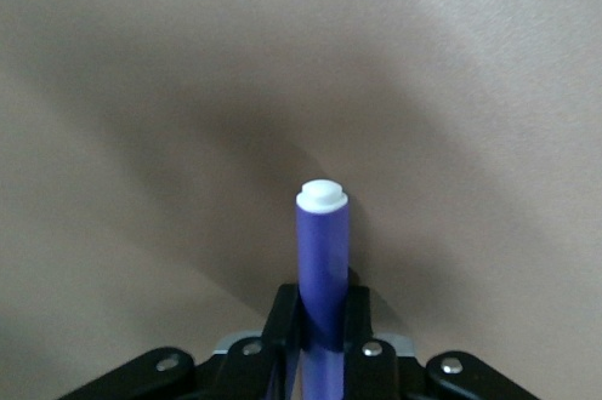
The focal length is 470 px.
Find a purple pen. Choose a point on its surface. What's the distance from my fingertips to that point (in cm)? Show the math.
Where the fingertips would meet: at (322, 315), depth ≈ 16.4 cm
Purple pen: at (322, 201), depth ≈ 13.5 cm
Forward = object depth - fingertip depth = 13.5 - 16.4 = -2.9 cm
Right of the fingertips ≈ 0.2 cm
Down from the fingertips ≈ -4.4 cm
Distance = sqrt(forward^2 + right^2 + down^2) = sqrt((-2.9)^2 + 0.2^2 + (-4.4)^2) = 5.3 cm
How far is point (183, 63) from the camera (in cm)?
13.4
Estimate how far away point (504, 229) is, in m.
0.148
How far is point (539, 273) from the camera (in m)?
0.152
